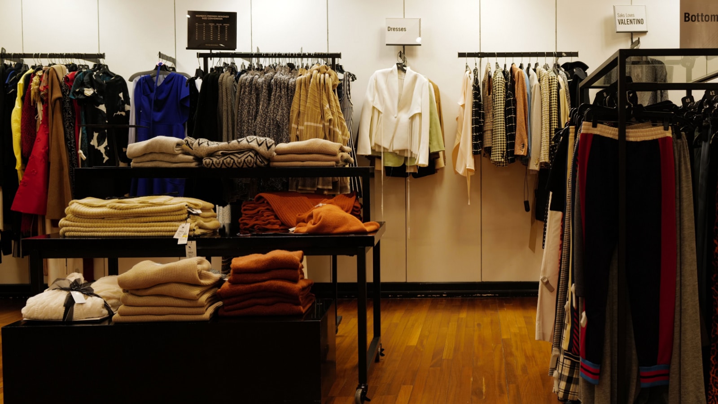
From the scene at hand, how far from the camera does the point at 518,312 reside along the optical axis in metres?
3.76

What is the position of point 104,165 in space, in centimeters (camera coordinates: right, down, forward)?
(-195, -28, 396)

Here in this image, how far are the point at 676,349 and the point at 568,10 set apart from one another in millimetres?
3291

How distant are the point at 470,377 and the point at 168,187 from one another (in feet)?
8.49

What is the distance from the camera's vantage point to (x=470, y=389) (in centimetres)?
236

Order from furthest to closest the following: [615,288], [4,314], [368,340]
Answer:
[4,314], [368,340], [615,288]

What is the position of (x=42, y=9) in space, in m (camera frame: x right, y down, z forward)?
(-2.63, -1.60, 4.31)

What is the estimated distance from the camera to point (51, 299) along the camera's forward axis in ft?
6.57

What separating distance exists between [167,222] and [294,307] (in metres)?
0.73

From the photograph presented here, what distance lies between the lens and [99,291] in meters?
2.19

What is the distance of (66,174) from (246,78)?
62.7 inches

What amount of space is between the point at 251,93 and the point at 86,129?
1.33 metres

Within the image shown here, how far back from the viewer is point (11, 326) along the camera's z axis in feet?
6.40

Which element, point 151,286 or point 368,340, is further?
point 368,340

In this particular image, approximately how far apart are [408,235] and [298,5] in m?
2.11

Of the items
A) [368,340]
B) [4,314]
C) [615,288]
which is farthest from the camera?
[4,314]

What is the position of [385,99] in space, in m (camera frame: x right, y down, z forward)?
(0.21, -0.80, 4.05)

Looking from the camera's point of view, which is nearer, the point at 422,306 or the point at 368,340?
the point at 368,340

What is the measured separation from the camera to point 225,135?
3.76 m

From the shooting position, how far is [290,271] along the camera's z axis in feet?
6.57

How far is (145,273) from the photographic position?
1966mm

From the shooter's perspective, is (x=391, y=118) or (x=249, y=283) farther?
(x=391, y=118)

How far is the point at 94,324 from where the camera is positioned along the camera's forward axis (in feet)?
6.51
